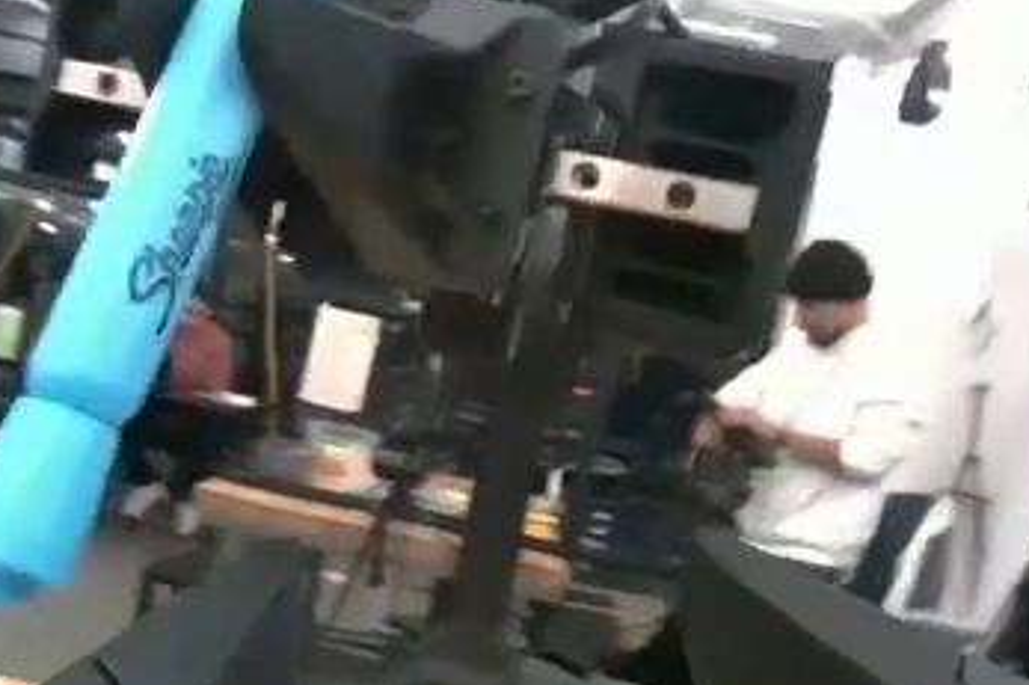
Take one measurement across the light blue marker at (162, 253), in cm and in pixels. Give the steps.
Physical span ≈ 1.6 cm
Opposite edges: (96, 225), (202, 270)
Span in the image = √((202 − 96)² + (270 − 225)²) = 115 px
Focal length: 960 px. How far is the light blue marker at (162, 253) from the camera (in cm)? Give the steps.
Depth = focal length × physical span / span in the image = 960 × 1.6 / 115 = 13.4 cm
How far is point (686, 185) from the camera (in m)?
0.199
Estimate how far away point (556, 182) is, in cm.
20.2
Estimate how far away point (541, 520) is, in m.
2.217
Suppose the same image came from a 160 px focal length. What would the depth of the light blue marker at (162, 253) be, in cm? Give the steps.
Depth = focal length × physical span / span in the image = 160 × 1.6 / 115 = 2.2 cm
